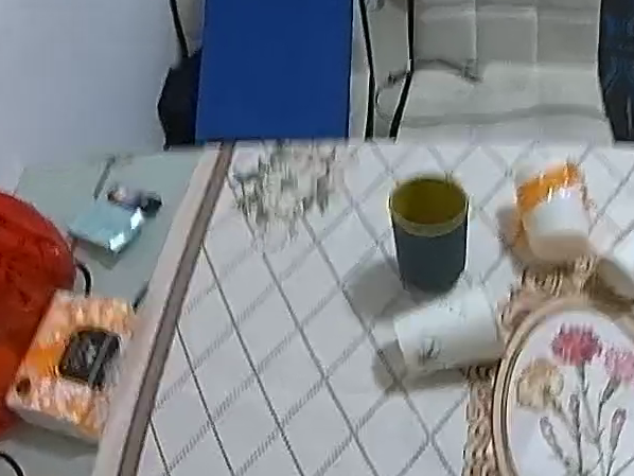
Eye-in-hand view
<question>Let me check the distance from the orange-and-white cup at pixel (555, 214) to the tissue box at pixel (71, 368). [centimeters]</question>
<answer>49.2 cm</answer>
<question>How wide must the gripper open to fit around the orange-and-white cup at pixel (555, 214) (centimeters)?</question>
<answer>7.2 cm</answer>
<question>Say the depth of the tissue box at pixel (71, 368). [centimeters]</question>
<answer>56.2 cm</answer>
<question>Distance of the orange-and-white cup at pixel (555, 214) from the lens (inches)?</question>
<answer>24.3 in</answer>
